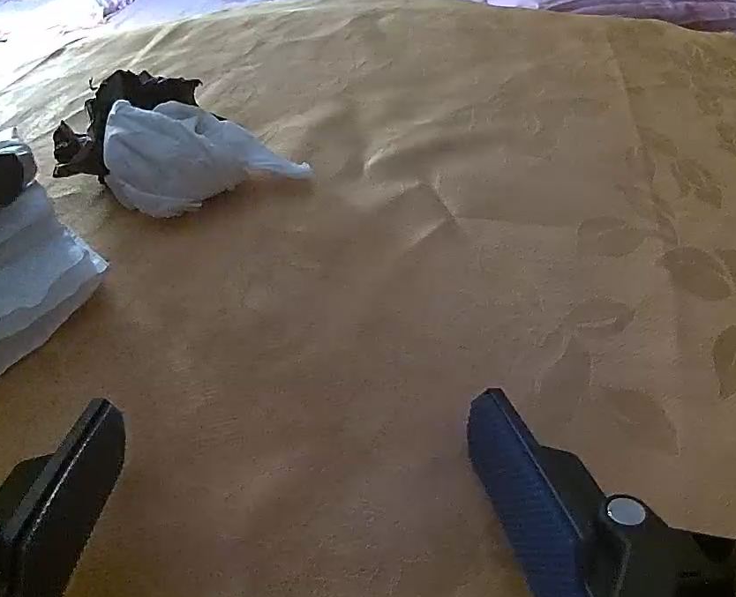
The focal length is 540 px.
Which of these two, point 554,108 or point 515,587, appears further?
point 554,108

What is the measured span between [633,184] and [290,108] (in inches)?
5.78

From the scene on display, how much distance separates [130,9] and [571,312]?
1080 mm

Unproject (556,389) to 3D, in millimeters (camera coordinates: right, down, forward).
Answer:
(48, 23, 130)

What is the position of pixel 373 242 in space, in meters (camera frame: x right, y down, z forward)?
(0.002, -0.017, 0.167)

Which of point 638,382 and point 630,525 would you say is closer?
point 630,525

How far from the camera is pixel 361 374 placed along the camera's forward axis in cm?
13.6

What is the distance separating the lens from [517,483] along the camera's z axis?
9.3 cm

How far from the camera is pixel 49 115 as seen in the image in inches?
9.65

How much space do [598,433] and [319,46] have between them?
24.6cm

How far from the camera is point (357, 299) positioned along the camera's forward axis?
152 millimetres

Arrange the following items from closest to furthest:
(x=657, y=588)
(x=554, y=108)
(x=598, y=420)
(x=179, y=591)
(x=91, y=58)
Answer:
1. (x=657, y=588)
2. (x=179, y=591)
3. (x=598, y=420)
4. (x=554, y=108)
5. (x=91, y=58)

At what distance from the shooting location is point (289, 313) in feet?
0.491

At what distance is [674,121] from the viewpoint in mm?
217

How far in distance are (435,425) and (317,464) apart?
0.029 meters

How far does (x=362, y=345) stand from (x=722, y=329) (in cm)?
10.9

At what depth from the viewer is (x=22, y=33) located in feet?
2.753

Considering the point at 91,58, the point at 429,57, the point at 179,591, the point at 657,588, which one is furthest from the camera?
the point at 91,58

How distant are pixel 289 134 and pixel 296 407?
126 mm

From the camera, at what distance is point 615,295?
0.150 m

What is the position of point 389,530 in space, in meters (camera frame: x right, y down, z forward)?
(0.006, 0.049, 0.109)

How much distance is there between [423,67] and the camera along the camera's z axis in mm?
253

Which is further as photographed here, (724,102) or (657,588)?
(724,102)
